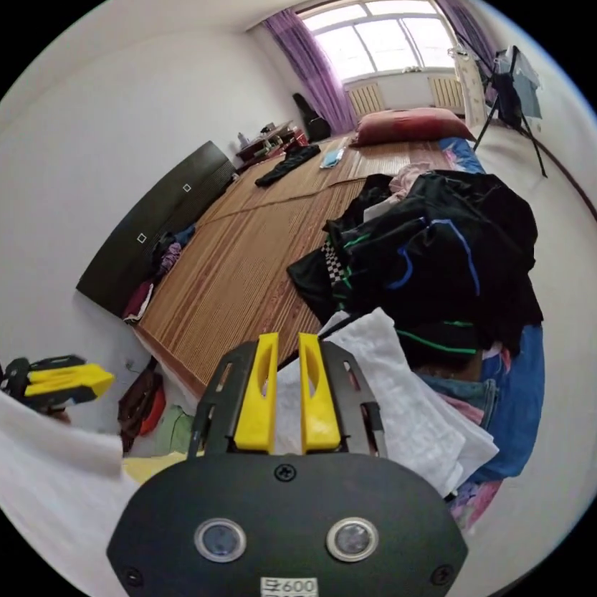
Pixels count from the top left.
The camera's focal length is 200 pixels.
Q1. How far does the spot at pixel (x=229, y=146) lie from the point of view of this shot?
A1. ~261.1 cm.

Q2. How far does the spot at pixel (x=198, y=350) lie from the point of view of this shot?
A2. ~95.4 cm.

Q3. How far does the spot at pixel (x=199, y=345) lie from the point of view of this shot?
A3. ~96.9 cm.

Q4. How far does the spot at pixel (x=200, y=365) lie from the point of view of this shot?
A4. ~88.5 cm.

Q5. How far does the spot at pixel (x=285, y=177) lie from the point of view of this shot?
A5. ~166.1 cm.

Q6. How far does the spot at pixel (x=121, y=335) lie from the point of view of this shot?
A6. ~190.2 cm.

Q7. Judge whether the spot at pixel (x=297, y=223) lies more than 80 cm away from the camera. Return a boolean.
A7. True

Q8. Please determine how far apart the spot at pixel (x=229, y=146) and the spot at pixel (x=285, y=177) are.
A8. ~191.7 cm.

